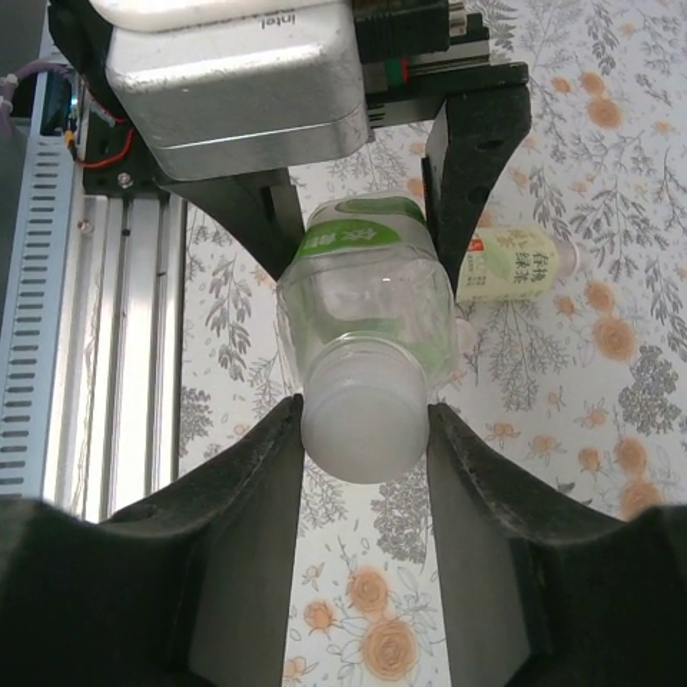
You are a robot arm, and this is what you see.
Please work out how wide the white cap at column 364, row 414 is. Reply in plain English. The width across the white cap at column 364, row 414 works out to 0.030 m.
Now determine: the white cap at column 364, row 414 or the yellow-label bottle at column 514, row 264, which is farther from the camera? Reply in plain English. Of the white cap at column 364, row 414 and the yellow-label bottle at column 514, row 264, the camera is farther from the yellow-label bottle.
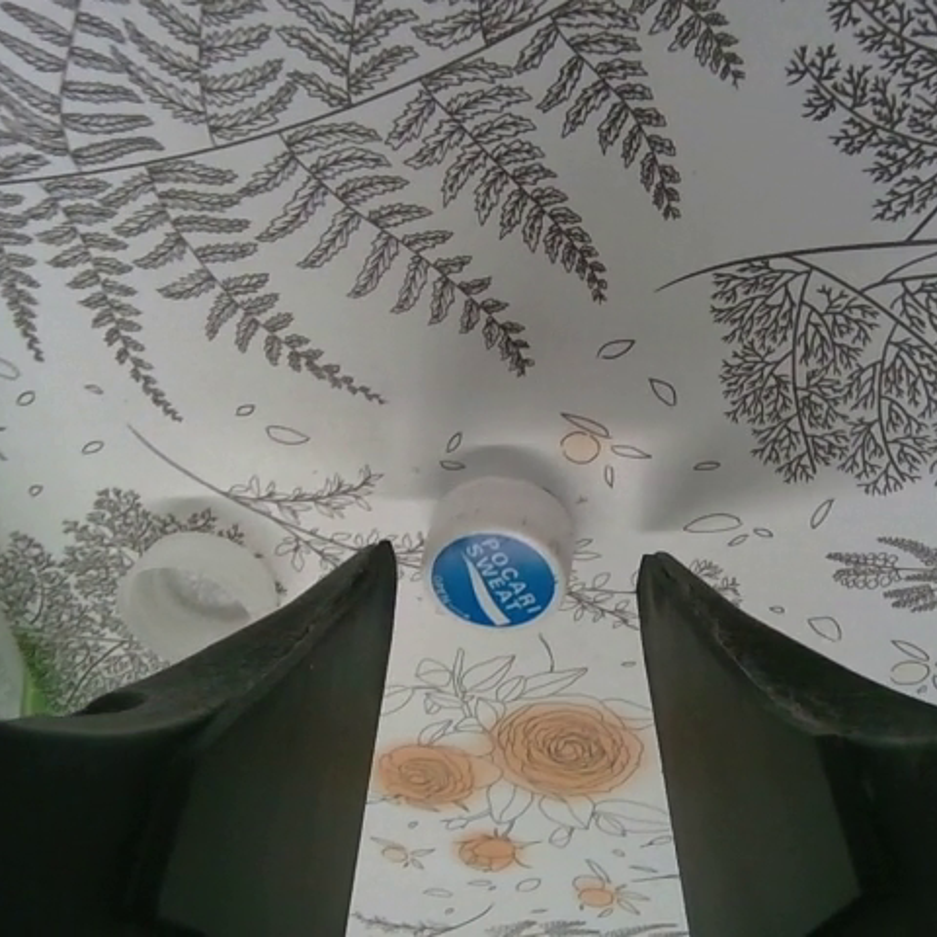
Please work out how wide the white bottle cap at column 500, row 545 is. Reply in plain English. The width across the white bottle cap at column 500, row 545 works out to 0.029 m.
